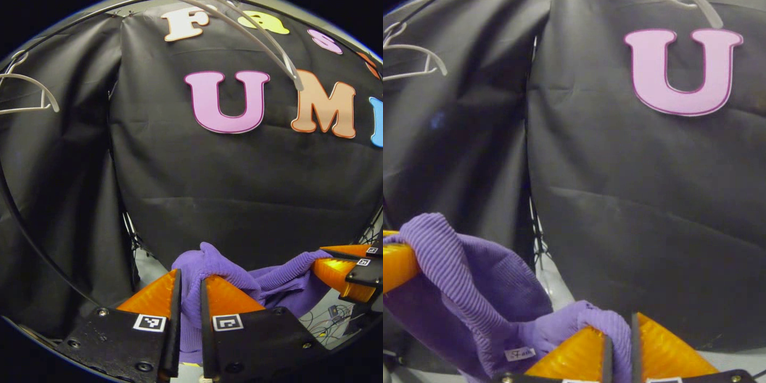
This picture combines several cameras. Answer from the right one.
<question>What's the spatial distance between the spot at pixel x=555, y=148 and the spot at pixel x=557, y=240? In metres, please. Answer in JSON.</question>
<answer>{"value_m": 0.375}</answer>
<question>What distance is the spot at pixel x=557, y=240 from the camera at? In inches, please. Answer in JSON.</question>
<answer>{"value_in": 32.8}</answer>
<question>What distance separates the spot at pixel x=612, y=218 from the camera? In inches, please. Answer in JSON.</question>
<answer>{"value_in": 26.1}</answer>
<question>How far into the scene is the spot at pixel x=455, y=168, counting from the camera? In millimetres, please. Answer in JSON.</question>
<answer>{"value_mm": 635}</answer>
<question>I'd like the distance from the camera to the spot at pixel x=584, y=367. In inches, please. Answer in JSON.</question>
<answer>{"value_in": 2.8}</answer>
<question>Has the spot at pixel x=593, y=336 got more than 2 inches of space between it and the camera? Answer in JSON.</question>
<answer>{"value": true}</answer>
